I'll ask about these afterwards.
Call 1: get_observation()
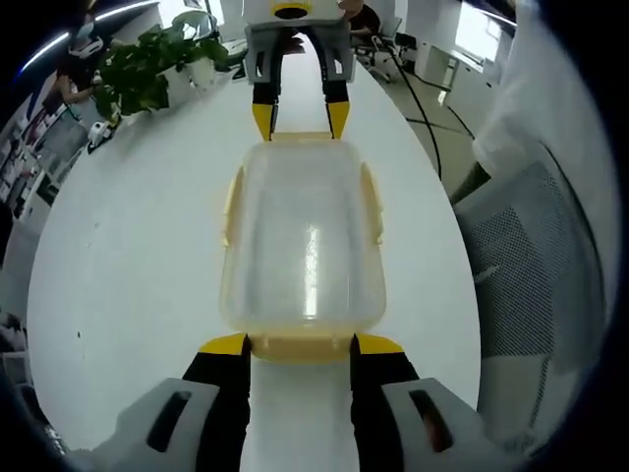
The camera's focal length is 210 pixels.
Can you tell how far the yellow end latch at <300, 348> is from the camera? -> 0.107 m.
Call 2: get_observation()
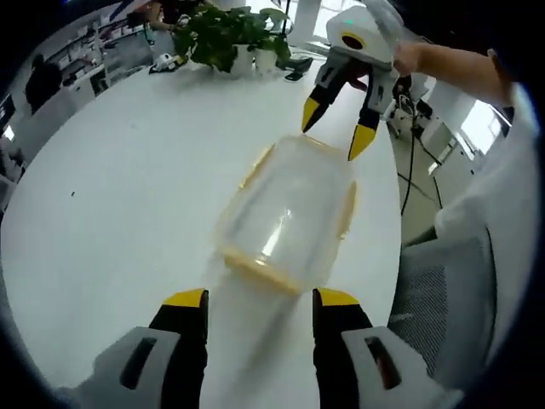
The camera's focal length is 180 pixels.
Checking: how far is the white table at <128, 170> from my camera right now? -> 0.244 m.
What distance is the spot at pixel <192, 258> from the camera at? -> 0.195 m.
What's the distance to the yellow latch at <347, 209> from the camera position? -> 0.266 m.
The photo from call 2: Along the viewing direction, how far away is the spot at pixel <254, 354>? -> 0.148 m.
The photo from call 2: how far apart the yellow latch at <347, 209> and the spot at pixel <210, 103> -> 0.384 m.
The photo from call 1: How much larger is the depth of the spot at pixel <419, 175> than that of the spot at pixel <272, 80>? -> 0.112 m.
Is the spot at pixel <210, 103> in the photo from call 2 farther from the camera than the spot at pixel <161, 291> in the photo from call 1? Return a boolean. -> True
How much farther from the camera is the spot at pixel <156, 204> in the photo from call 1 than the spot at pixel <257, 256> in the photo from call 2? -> 0.041 m.
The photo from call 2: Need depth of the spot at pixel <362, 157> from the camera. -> 0.348 m.
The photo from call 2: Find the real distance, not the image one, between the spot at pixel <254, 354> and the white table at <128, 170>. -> 0.336 m.
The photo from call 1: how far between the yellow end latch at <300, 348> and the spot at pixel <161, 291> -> 0.189 m.
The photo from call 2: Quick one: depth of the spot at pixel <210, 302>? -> 0.173 m.
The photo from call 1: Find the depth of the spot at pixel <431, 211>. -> 0.236 m.
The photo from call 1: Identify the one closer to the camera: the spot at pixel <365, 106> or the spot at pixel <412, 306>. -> The spot at pixel <412, 306>.
